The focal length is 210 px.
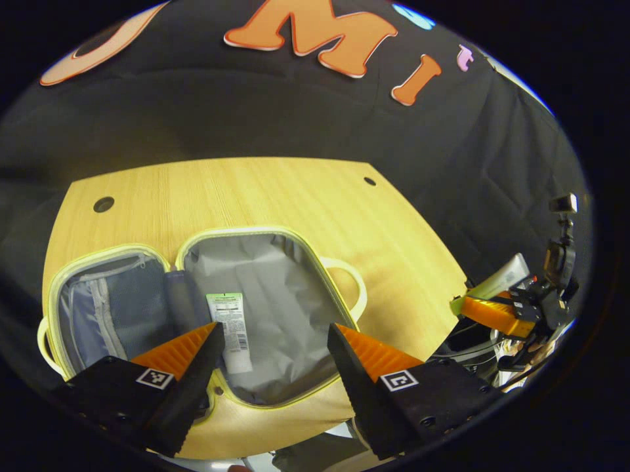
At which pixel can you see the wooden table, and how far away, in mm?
[265, 191], 546 mm

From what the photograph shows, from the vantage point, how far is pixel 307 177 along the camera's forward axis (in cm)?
67.0

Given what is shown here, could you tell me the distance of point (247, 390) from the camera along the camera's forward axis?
0.22m

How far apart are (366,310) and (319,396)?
0.22 metres

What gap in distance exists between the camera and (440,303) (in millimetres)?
517

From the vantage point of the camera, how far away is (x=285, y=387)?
0.24 metres

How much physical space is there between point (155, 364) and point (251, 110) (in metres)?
0.56

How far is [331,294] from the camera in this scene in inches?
13.27

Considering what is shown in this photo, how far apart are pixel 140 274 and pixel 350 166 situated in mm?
873

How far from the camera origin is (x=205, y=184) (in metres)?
0.48

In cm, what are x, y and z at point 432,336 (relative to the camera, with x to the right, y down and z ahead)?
(32.1, 28.8, 42.9)

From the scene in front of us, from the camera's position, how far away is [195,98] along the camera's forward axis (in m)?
0.31

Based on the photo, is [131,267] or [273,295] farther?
[273,295]

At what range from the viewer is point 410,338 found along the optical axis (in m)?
0.40

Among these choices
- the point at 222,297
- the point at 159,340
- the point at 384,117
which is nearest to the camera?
the point at 159,340

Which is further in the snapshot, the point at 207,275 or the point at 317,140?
the point at 317,140

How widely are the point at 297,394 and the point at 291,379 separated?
0.05 m

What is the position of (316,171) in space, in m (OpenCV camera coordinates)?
(0.012, -0.262, 0.721)

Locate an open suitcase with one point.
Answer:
[278,308]
